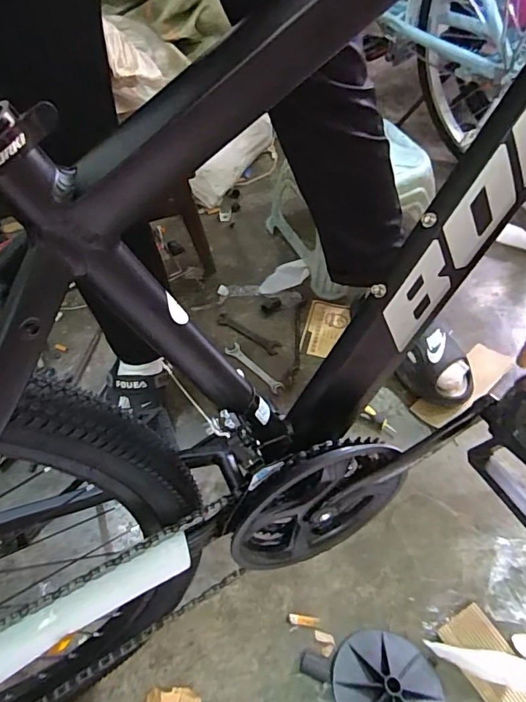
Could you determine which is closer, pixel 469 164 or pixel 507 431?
pixel 469 164

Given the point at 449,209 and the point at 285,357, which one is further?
the point at 285,357

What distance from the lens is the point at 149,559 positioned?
1.317 feet

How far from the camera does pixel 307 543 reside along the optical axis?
1.582 feet

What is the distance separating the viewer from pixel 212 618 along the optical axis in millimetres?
660

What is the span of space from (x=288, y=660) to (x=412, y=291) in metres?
0.530

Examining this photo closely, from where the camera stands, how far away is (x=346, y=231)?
0.748m

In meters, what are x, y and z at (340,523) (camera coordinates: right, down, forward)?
(0.080, 0.177, 0.488)

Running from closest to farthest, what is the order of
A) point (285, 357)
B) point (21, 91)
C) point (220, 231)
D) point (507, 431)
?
1. point (507, 431)
2. point (21, 91)
3. point (285, 357)
4. point (220, 231)

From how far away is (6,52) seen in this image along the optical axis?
1.338 feet

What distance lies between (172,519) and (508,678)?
49.1cm

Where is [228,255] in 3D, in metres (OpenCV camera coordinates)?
(-0.078, -0.217, 1.047)

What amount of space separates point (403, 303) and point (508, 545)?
1.518 feet

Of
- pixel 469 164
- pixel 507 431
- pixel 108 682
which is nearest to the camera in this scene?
pixel 469 164

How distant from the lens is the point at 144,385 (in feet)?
2.465

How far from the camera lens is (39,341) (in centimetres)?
23.5

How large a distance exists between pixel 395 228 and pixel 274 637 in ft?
2.032

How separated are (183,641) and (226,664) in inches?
2.58

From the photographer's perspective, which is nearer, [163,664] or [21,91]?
[21,91]

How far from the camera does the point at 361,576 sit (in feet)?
2.252

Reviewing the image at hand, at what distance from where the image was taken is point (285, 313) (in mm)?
933

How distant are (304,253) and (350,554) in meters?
0.564

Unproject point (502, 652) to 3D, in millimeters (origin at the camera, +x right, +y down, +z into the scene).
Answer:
(303, 382, 612)
